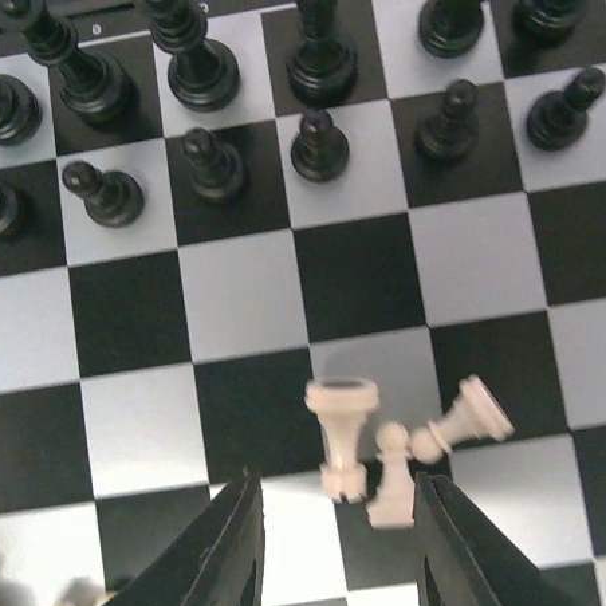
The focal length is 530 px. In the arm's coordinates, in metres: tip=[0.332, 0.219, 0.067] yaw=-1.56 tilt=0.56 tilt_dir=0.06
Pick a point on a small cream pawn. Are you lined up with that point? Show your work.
Small cream pawn: at (389, 510)
Spot straight below the gripper: (341, 474)
Error right in the image: about 0.011 m
Error up in the image: about -0.008 m
Image right, in the arm's axes = (cos(yaw), sin(yaw)) = (cos(-1.56), sin(-1.56)) = (0.011, -1.000)
Image up, in the arm's axes = (-sin(yaw), cos(yaw)) = (1.000, 0.011)
Move = error right * image right + error up * image up = 0.011 * (0.011, -1.000) + (-0.008) * (1.000, 0.011) = (-0.008, -0.011) m
New position = tip + move = (0.332, 0.219) + (-0.008, -0.011) = (0.324, 0.208) m
Distance to move = sqrt((-0.008)^2 + (-0.011)^2) = 0.014 m
Lined up (within 0.02 m)? 0.014 < 0.02, so yes
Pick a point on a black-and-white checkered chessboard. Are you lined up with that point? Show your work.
Black-and-white checkered chessboard: at (94, 372)
Spot straight below the gripper: (341, 474)
Error right in the image: about -0.067 m
Error up in the image: about 0.025 m
Image right, in the arm's axes = (cos(yaw), sin(yaw)) = (cos(-1.56), sin(-1.56)) = (0.011, -1.000)
Image up, in the arm's axes = (-sin(yaw), cos(yaw)) = (1.000, 0.011)
Move = error right * image right + error up * image up = -0.067 * (0.011, -1.000) + 0.025 * (1.000, 0.011) = (0.024, 0.067) m
New position = tip + move = (0.332, 0.219) + (0.024, 0.067) = (0.356, 0.286) m
Distance to move = sqrt(0.024^2 + 0.067^2) = 0.071 m
Lined up (within 0.02 m)? 0.071 >= 0.02, so no
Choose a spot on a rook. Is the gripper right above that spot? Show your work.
Rook: at (2, 110)
Spot straight below the gripper: (341, 474)
Error right in the image: about -0.091 m
Error up in the image: about 0.094 m
Image right, in the arm's axes = (cos(yaw), sin(yaw)) = (cos(-1.56), sin(-1.56)) = (0.011, -1.000)
Image up, in the arm's axes = (-sin(yaw), cos(yaw)) = (1.000, 0.011)
Move = error right * image right + error up * image up = -0.091 * (0.011, -1.000) + 0.094 * (1.000, 0.011) = (0.093, 0.092) m
New position = tip + move = (0.332, 0.219) + (0.093, 0.092) = (0.425, 0.311) m
Distance to move = sqrt(0.093^2 + 0.092^2) = 0.131 m
Lined up (within 0.02 m)? 0.131 >= 0.02, so no
